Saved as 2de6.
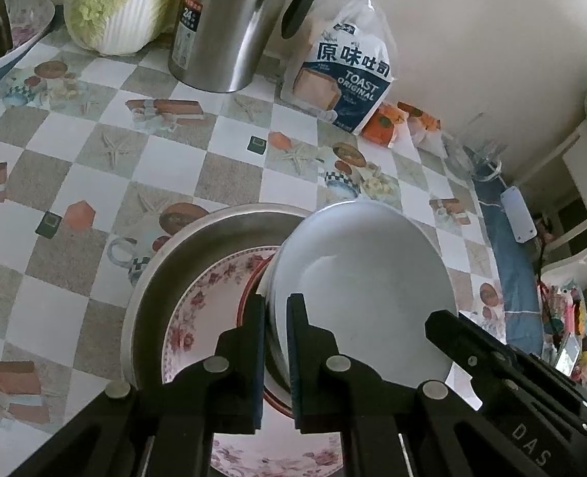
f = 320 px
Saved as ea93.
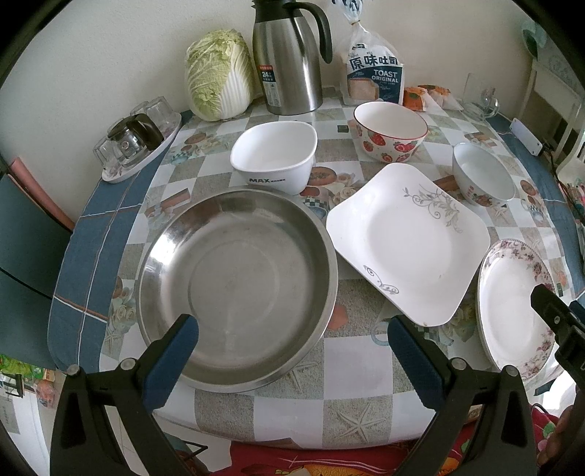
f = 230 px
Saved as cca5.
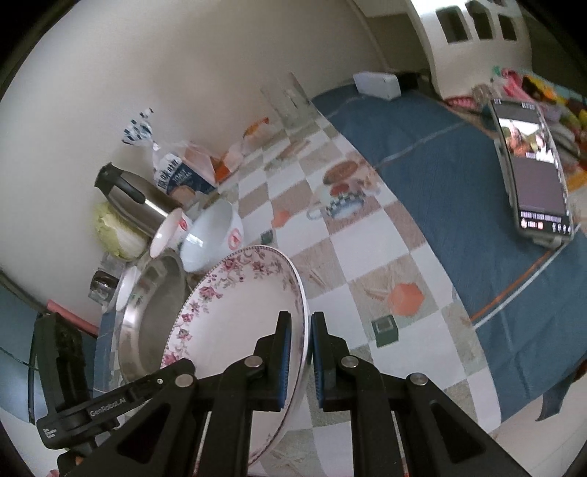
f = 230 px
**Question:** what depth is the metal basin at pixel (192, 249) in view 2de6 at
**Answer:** 0.211 meters

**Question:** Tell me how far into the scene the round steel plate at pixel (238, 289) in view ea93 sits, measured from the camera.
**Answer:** 0.247 meters

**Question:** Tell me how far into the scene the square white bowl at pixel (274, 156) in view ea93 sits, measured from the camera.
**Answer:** 0.330 meters

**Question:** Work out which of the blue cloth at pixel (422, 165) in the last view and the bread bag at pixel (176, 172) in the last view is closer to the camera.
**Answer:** the blue cloth

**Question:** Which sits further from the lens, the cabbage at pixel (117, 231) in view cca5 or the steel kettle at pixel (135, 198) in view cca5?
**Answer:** the cabbage

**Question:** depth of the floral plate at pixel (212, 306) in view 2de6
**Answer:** 0.217 meters

